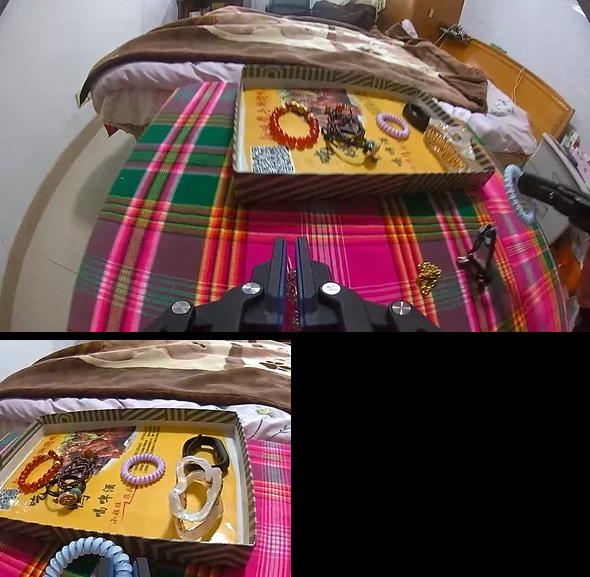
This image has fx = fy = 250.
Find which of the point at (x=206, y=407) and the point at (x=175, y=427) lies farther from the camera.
point at (x=206, y=407)
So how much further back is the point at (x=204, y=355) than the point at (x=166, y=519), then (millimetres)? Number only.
695
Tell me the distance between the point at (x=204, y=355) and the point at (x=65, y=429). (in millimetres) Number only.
733
